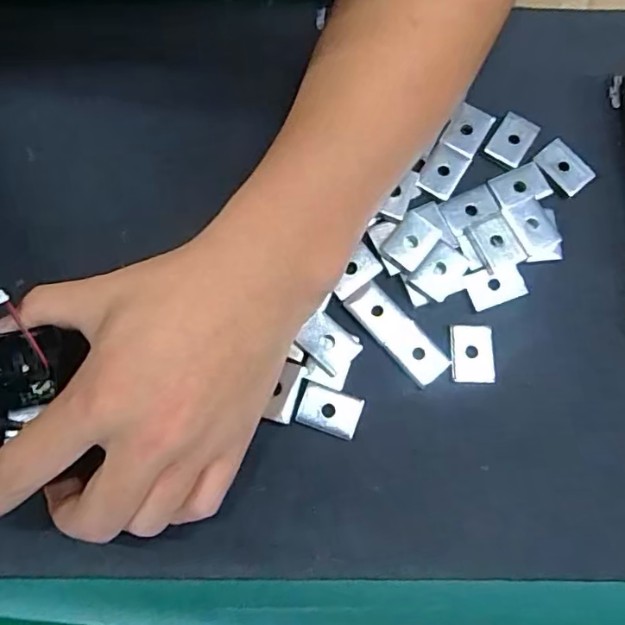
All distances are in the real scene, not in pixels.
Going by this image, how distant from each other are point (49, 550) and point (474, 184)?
0.879 ft

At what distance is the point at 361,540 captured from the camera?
0.827 ft

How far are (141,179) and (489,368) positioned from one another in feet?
0.664

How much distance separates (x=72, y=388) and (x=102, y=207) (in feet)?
0.399

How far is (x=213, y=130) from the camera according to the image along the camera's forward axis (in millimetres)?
311

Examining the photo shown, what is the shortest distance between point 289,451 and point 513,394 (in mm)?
109

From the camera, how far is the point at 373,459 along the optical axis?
25.8 centimetres

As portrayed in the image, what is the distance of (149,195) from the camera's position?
29.8 centimetres

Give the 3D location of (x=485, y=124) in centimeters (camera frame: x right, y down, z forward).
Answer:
(9.2, -9.9, 29.8)

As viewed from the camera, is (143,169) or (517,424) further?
(143,169)

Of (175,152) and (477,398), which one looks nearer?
(477,398)

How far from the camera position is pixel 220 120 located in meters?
0.312

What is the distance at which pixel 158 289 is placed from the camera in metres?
0.219

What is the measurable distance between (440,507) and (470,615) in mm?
47

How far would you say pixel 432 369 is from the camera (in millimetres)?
266

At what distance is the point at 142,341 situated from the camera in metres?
0.207

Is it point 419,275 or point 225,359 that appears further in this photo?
point 419,275

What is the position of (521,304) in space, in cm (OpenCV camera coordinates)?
(10.2, -0.4, 27.5)

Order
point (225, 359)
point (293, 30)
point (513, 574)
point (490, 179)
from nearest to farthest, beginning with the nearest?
1. point (225, 359)
2. point (513, 574)
3. point (490, 179)
4. point (293, 30)

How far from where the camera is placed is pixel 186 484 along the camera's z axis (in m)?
0.228

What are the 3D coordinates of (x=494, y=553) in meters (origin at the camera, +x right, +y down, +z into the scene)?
(0.081, 0.108, 0.252)

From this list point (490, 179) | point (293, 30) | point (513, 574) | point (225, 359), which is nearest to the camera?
point (225, 359)

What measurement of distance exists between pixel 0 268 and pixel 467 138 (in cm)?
24.9
